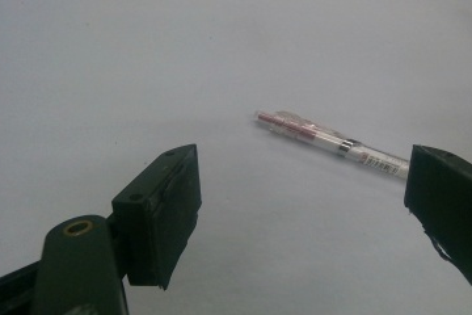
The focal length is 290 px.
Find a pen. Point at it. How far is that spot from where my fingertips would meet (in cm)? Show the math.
Where the fingertips would meet: at (299, 162), depth ≈ 11.2 cm
Pen: at (331, 139), depth ≈ 17.4 cm
Forward = object depth - fingertip depth = 17.4 - 11.2 = 6.2 cm
Right of the fingertips ≈ 2.5 cm
Down from the fingertips ≈ -1.3 cm
Distance = √(forward² + right² + down²) = √(6.2² + 2.5² + (-1.3)²) = 6.8 cm
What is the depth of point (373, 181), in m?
0.170
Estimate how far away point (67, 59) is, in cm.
18.0
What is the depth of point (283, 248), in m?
0.137
